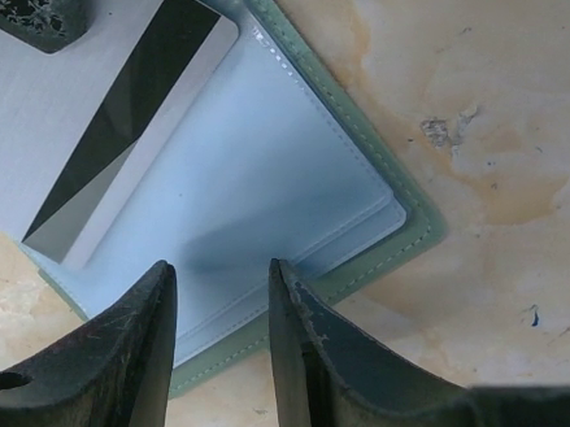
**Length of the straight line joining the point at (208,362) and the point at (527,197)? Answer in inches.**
3.9

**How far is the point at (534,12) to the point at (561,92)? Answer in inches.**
0.8

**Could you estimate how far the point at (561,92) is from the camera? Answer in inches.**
5.3

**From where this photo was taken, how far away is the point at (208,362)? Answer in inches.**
6.6

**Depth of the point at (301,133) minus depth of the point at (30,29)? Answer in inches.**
1.1

